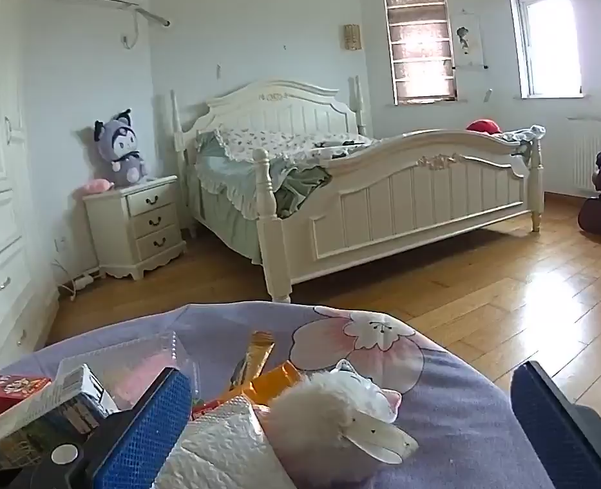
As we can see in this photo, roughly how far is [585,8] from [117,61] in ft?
12.345

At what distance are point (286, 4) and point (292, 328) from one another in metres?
3.802

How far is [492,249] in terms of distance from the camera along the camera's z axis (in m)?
2.043

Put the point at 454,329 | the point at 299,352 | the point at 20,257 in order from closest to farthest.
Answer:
the point at 299,352, the point at 454,329, the point at 20,257

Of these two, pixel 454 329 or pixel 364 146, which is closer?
pixel 454 329

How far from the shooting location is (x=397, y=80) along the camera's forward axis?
3.769m

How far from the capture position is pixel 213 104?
3213mm

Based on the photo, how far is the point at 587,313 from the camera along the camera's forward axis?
3.987 feet

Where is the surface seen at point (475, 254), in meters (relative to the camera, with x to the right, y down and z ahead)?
(0.949, 0.050, 2.012)

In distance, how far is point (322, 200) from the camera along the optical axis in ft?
5.263

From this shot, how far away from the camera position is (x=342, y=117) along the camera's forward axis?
375.3 centimetres

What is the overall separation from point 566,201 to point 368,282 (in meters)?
2.173

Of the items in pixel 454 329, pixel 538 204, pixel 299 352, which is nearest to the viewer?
pixel 299 352

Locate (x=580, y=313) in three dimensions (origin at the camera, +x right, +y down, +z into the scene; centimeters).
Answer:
(107.0, 26.1, 123.6)

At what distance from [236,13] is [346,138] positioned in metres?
1.574

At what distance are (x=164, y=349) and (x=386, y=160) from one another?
59.82 inches

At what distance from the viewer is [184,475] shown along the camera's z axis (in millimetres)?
161

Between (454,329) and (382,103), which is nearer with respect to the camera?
(454,329)

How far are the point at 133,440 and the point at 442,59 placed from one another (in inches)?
166.34

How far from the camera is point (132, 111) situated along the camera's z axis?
112.01 inches

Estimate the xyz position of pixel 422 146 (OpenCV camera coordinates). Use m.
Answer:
(0.562, -0.467, 1.763)

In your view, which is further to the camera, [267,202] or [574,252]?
[574,252]

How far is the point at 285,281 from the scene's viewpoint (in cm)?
157.2
